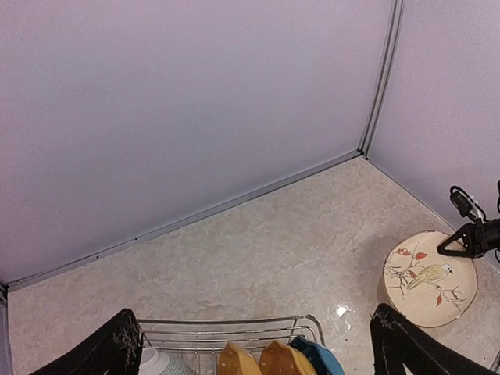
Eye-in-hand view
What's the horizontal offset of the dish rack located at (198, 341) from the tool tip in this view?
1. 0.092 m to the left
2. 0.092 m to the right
1. 0.092 m to the left

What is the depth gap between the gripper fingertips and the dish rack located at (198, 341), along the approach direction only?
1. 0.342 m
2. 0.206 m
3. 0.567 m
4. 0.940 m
2. 0.206 m

